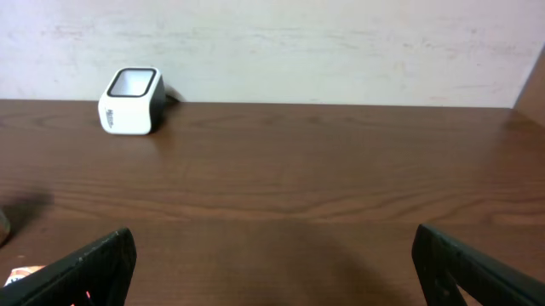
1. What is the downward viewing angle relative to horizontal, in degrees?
34
